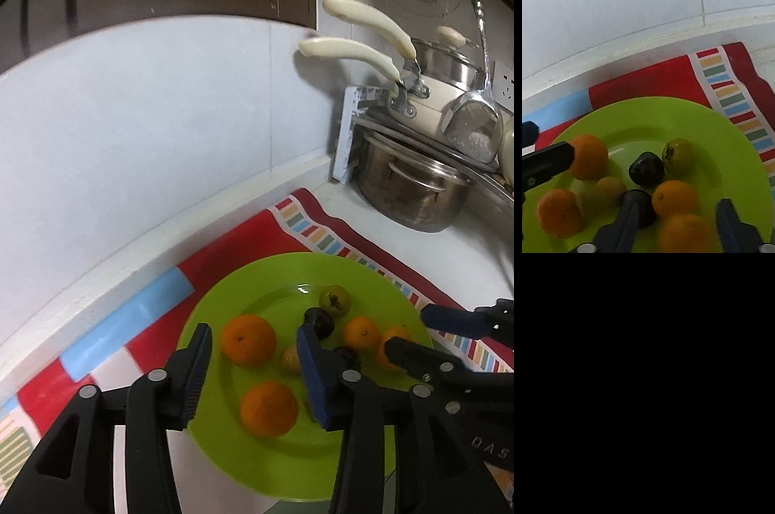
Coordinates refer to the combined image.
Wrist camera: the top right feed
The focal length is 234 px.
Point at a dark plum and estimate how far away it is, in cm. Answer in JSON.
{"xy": [646, 169], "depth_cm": 17.9}
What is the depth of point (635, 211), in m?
0.11
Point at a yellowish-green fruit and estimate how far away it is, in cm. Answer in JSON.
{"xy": [606, 190], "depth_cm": 17.2}
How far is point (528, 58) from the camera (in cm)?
22.7
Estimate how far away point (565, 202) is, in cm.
15.9
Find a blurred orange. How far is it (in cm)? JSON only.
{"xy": [687, 240], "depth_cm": 12.1}
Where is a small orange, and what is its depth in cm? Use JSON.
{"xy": [676, 198], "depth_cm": 15.2}
